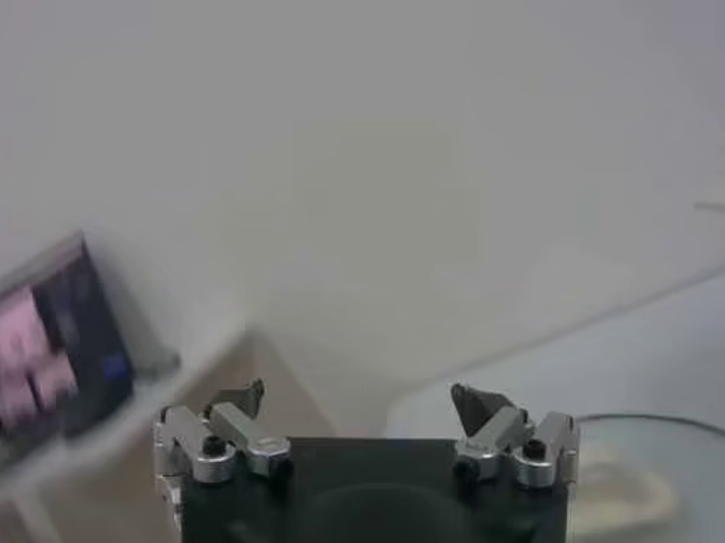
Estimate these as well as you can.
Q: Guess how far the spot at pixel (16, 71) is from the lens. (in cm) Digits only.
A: 76.7
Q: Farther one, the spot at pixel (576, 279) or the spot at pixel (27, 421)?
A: spot at pixel (27, 421)
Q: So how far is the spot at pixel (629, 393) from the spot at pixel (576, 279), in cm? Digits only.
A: 19.7
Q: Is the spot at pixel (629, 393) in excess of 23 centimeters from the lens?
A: yes
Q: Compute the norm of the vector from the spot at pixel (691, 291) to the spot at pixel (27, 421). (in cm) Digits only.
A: 105.3
